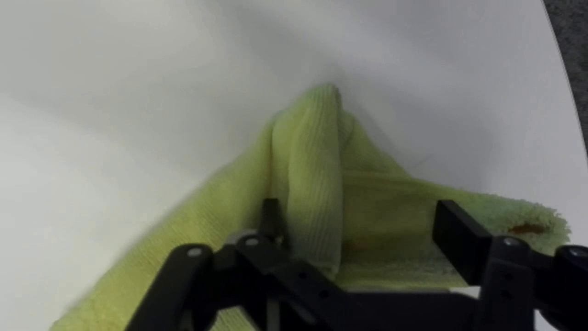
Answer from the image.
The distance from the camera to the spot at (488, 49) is twenty centimetres.
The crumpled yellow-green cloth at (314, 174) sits fifteen centimetres from the camera.
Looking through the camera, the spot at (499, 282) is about nine centimetres away.
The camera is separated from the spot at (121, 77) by seventeen centimetres.
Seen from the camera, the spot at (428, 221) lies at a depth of seventeen centimetres.
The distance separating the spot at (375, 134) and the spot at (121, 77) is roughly fourteen centimetres.
